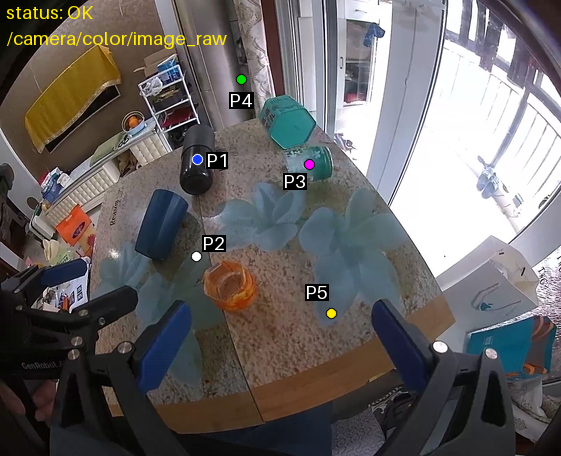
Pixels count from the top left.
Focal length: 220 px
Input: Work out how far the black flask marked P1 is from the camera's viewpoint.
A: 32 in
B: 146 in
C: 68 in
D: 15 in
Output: D
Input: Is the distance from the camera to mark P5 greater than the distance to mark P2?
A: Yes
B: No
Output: B
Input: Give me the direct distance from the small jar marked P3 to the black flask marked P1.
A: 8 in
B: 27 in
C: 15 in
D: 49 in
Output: A
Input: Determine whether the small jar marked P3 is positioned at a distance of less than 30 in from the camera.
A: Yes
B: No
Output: A
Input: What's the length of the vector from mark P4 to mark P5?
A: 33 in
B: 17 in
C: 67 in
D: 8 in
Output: C
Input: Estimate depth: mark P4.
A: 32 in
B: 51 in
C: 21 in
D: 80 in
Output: B
